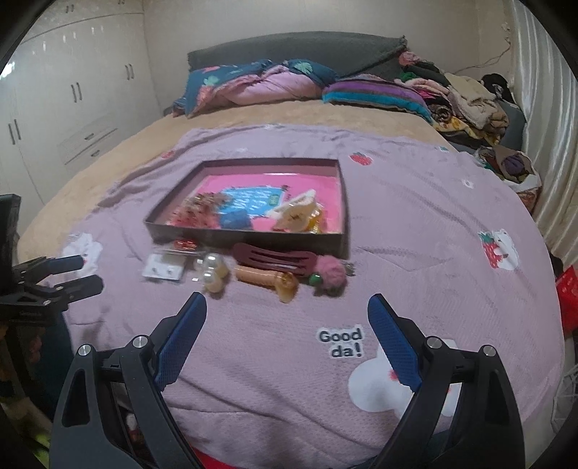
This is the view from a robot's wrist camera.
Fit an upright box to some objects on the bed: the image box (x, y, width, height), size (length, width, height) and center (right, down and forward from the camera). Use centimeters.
pink fluffy hair clip: [309, 255, 37, 41], [3.7, 3.2, 2.7], [4.5, 4.5, 24.2] cm
maroon hair clip: [233, 243, 85, 33], [10.2, 2.4, 1.9], [-1.9, 3.2, 26.8] cm

